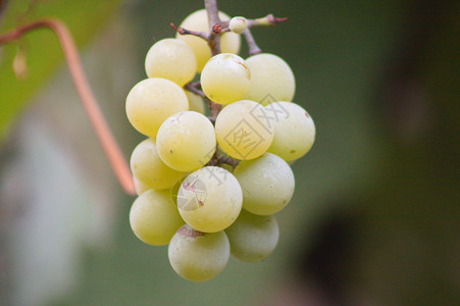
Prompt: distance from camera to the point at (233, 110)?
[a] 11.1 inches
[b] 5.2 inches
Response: [b] 5.2 inches

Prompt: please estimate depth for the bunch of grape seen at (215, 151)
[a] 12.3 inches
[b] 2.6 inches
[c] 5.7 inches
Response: [c] 5.7 inches

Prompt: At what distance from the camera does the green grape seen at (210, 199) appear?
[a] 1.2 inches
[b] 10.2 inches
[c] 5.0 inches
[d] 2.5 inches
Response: [c] 5.0 inches

